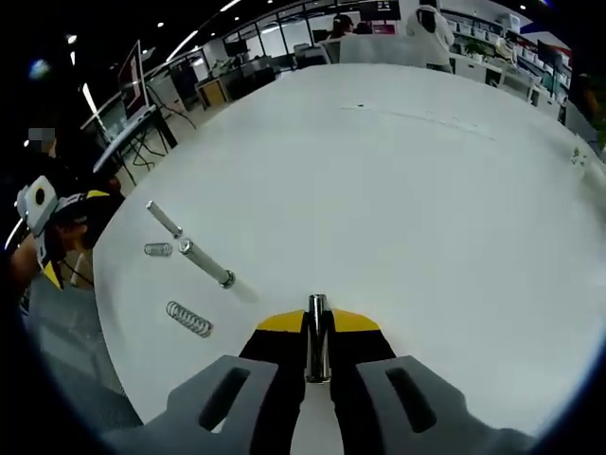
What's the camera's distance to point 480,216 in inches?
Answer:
5.5 inches
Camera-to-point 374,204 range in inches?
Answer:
7.0 inches
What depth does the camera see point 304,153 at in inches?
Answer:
10.1 inches
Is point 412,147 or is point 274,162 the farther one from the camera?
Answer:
point 274,162
